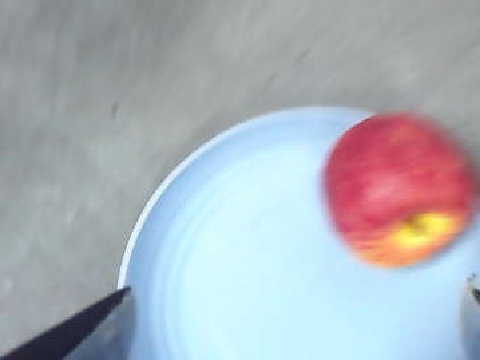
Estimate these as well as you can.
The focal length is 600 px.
From the camera's view, to reach the apple at (x=400, y=189), which way must the plate at (x=253, y=323) travel horizontally? -> right
With respect to the picture, does the plate at (x=253, y=323) head down or up to reach the apple at (x=400, y=189)? -> up
